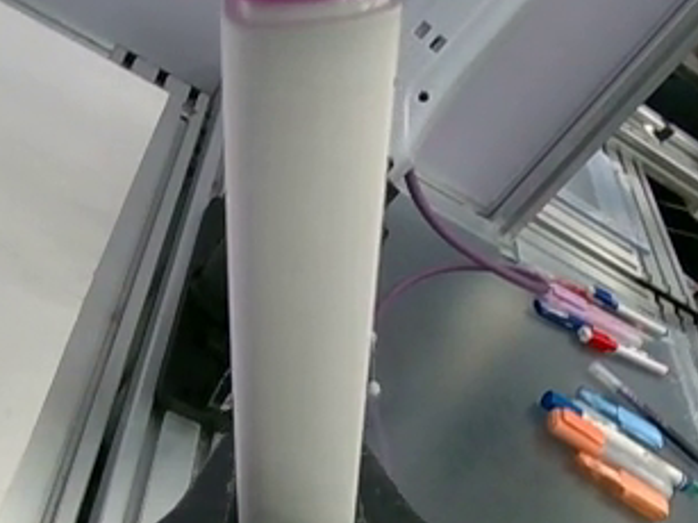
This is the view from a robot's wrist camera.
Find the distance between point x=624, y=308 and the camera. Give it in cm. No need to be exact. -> 88 centimeters
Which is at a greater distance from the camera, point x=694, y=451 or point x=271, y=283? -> point x=694, y=451
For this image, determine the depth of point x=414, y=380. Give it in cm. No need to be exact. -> 62 centimeters
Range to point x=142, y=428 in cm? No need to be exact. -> 46 centimeters
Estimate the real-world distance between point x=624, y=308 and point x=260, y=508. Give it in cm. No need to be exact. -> 84 centimeters
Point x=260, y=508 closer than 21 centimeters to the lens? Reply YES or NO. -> YES
